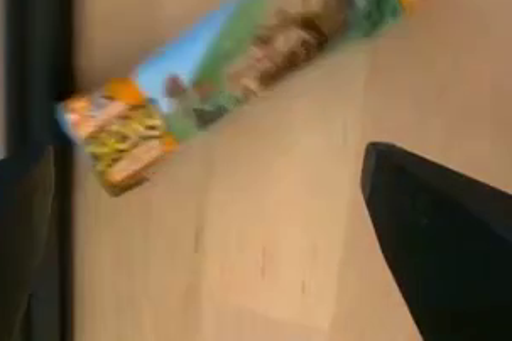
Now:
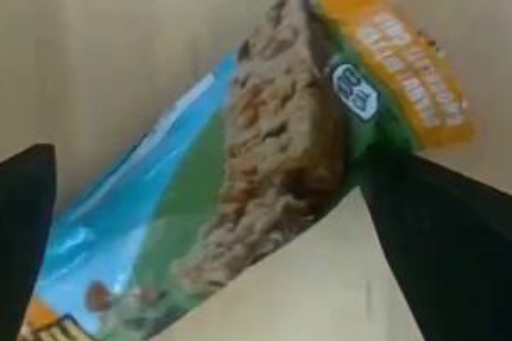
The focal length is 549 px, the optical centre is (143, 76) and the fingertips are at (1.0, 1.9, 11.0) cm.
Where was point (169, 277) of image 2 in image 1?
[221, 78]
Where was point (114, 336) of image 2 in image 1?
[178, 121]
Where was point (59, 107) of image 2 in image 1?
out of view
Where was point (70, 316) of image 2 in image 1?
[151, 99]
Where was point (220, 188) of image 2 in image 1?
[260, 19]
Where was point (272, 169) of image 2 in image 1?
[296, 11]
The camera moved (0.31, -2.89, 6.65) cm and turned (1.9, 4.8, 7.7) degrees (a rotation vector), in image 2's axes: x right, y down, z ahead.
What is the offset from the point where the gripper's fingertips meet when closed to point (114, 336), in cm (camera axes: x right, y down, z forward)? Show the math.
Same point in image 1: (178, 121)
Lens distortion: small
Corrected for the turn = (178, 121) rotated by (-1.9, -4.8, -7.7) degrees = (139, 137)
Shift in y = 137 - 336 = -199 px
Pixels from centre = 137 - 76 = 61 px
Depth = (focal length × move down - pixels from centre × move ahead) / shift = (549 × (-2.89) - 61 × 6.65) / (-199) = (-1586.61 - 405.65) / (-199) = -1992.26 / (-199) = 10.0 cm
Right of the camera = (x - centre x) × depth / focal length = (114 - 143) × 10.0 / 549 = -0.5 cm
Down from the camera = (y - centre y) × depth / focal length = (336 - 76) × 10.0 / 549 = 4.7 cm
Offset = (right, down, depth) - fingertips = (-0.5, 4.7, 10.0) - (1.0, 1.9, 11.0) = (-1.5, 2.8, -1.0) cm
Would closing now pinch that exact spot? no
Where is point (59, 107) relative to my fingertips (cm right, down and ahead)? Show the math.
Same point in image 1: out of view, so can't triangulate
Depth ≈ 11.8 cm
Right of the camera = (x - centre x) × depth / focal length = (59 - 143) × 11.8 / 549 = -1.8 cm
Down from the camera = (y - centre y) × depth / focal length = (107 - 76) × 11.8 / 549 = 0.7 cm
Offset = (right, down, depth) - fingertips = (-1.8, 0.7, 11.8) - (1.0, 1.9, 11.0) = (-2.8, -1.2, 0.8) cm
Would closing now pinch that exact spot? maybe
